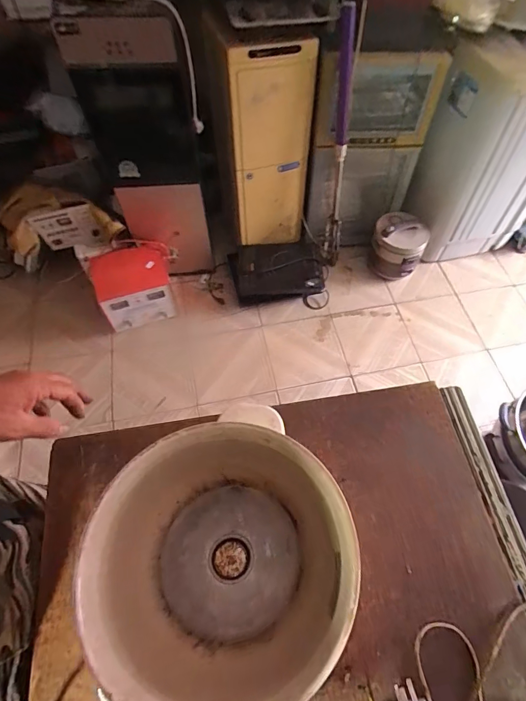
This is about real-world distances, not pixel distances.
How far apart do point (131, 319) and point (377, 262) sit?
0.98 metres

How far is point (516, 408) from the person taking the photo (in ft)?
3.79

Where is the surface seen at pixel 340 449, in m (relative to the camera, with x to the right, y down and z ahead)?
(0.115, 0.146, 0.574)

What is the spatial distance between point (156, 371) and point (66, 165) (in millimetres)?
776

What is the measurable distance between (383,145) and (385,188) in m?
0.27

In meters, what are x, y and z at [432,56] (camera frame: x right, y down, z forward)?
(0.466, -0.802, 1.063)

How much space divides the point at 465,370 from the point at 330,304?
1.884 feet

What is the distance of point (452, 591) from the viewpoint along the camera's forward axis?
0.48 metres

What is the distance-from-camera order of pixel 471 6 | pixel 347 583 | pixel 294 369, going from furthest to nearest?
pixel 294 369, pixel 471 6, pixel 347 583

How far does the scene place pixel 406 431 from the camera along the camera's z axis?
584 mm

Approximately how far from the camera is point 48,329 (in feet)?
5.35

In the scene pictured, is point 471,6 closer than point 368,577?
No

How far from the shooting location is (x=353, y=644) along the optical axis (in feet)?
1.52

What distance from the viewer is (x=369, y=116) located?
1.17 meters

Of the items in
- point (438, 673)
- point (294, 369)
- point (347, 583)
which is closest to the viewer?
point (347, 583)

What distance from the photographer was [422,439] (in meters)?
0.58

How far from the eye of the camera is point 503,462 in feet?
3.76

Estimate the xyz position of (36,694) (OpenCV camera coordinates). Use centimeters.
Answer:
(-24.8, 38.1, 45.6)

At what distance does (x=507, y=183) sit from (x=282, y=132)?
0.83 m

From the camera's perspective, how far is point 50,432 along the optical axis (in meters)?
0.47

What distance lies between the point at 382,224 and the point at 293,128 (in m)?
0.50

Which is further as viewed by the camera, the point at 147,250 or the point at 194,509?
the point at 147,250
